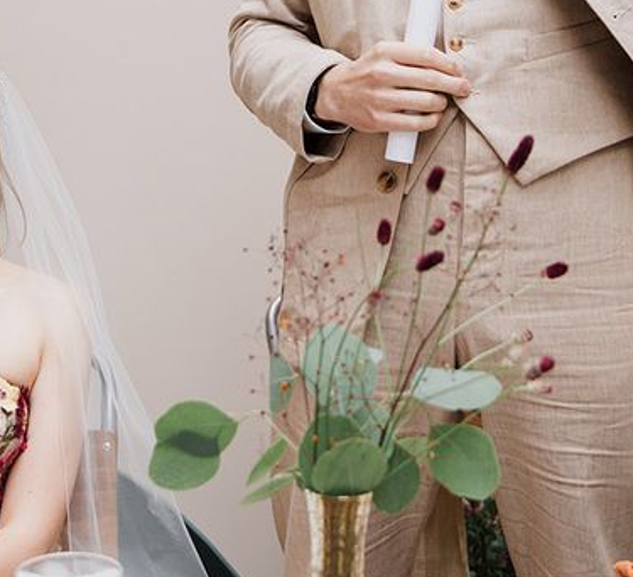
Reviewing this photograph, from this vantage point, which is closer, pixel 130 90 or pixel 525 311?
pixel 525 311

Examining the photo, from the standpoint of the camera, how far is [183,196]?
9.37ft

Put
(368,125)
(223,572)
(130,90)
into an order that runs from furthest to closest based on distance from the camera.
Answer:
(130,90)
(223,572)
(368,125)

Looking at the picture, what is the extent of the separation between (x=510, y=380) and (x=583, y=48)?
0.46 meters

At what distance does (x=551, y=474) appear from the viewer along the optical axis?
1.85 meters

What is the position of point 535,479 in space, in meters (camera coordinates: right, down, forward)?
(0.29, 0.26, 1.86)

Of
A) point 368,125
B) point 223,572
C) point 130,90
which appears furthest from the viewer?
point 130,90

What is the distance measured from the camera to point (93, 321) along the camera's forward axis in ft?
6.67

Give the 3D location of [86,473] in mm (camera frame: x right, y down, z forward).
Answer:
(-323, 260, 1906)

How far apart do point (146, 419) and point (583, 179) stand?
774 millimetres

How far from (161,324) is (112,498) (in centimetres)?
99

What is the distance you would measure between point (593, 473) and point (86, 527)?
0.70 m

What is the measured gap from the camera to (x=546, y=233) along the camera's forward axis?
6.05 feet

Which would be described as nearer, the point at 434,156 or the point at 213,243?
the point at 434,156

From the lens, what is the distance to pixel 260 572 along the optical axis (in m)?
2.91

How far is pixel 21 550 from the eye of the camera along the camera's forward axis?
174cm

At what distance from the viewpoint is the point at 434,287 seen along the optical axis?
1.83 m

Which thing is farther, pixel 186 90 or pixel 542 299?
pixel 186 90

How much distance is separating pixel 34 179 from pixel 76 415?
0.39 m

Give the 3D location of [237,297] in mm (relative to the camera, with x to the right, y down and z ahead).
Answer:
(-168, 20, 2895)

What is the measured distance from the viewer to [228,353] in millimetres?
2894

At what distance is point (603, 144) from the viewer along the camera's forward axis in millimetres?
1833

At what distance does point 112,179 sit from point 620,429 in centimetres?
134
